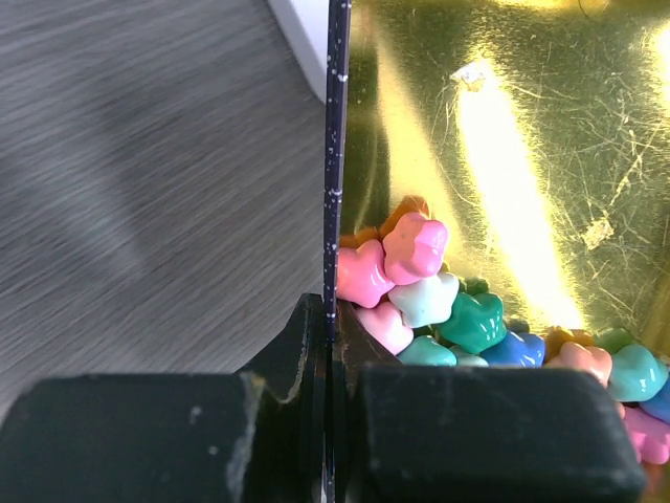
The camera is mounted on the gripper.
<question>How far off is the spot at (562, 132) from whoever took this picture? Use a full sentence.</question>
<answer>The estimated depth of the spot at (562, 132) from the camera is 14.7 cm.</answer>
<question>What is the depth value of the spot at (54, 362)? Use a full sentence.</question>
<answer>The image puts the spot at (54, 362) at a depth of 16.9 cm.</answer>
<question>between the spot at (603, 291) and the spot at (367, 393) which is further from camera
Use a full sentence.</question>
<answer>Comparing the spot at (367, 393) and the spot at (603, 291), the more distant object is the spot at (603, 291).</answer>
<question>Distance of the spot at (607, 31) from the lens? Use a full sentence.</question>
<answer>The estimated depth of the spot at (607, 31) from the camera is 13.7 cm.</answer>
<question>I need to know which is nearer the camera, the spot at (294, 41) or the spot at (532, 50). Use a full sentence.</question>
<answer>Comparing the spot at (294, 41) and the spot at (532, 50), the smaller distance from the camera belongs to the spot at (532, 50).</answer>
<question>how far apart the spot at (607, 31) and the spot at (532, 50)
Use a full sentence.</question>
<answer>The real-world distance between the spot at (607, 31) and the spot at (532, 50) is approximately 2.6 cm.</answer>
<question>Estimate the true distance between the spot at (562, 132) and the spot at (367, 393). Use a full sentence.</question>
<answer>The Euclidean distance from the spot at (562, 132) to the spot at (367, 393) measures 14.7 cm.</answer>
